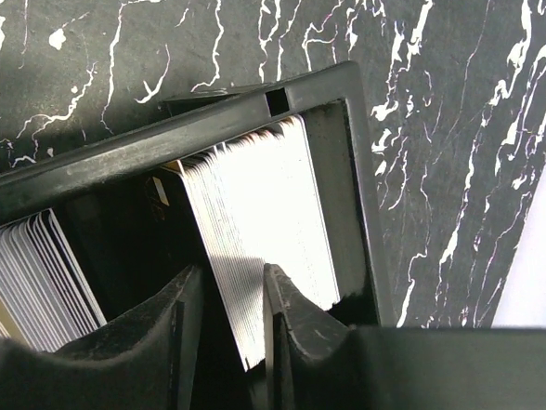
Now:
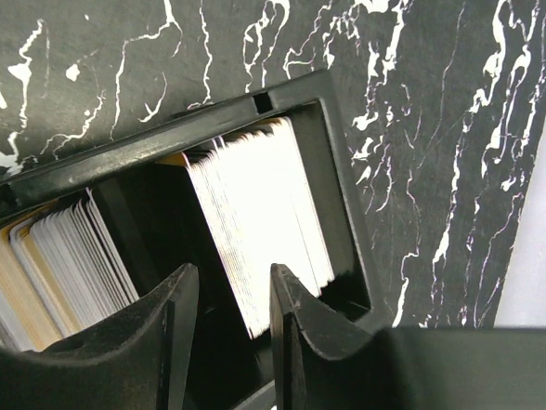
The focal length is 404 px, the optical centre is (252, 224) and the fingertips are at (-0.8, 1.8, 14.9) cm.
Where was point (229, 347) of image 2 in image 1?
[225, 379]
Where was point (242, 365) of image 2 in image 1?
[237, 401]
